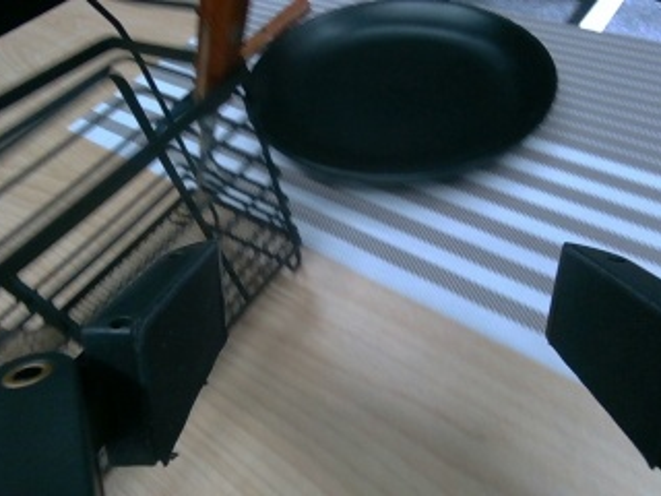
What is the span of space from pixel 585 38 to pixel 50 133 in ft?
1.435

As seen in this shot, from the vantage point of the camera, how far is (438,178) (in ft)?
0.929

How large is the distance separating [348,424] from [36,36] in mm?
504

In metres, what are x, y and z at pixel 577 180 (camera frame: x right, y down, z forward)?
(0.150, -0.041, 0.269)

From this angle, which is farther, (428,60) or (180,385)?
(428,60)

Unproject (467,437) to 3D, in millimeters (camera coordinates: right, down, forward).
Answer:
(60, 82, 192)

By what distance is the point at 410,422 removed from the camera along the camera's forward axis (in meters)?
0.199

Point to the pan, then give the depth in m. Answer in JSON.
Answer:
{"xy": [401, 83], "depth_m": 0.332}

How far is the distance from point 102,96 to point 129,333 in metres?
0.388

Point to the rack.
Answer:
(91, 207)

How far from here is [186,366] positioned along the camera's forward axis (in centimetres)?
7.9

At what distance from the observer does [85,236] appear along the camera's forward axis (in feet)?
0.948

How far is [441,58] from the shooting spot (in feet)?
1.119

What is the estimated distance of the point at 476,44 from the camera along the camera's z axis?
13.33 inches

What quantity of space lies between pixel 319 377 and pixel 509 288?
108 millimetres

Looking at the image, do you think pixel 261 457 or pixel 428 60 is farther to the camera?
pixel 428 60

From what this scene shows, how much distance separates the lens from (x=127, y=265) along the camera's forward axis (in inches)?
10.59

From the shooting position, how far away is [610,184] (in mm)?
264

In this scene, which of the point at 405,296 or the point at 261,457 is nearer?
the point at 261,457
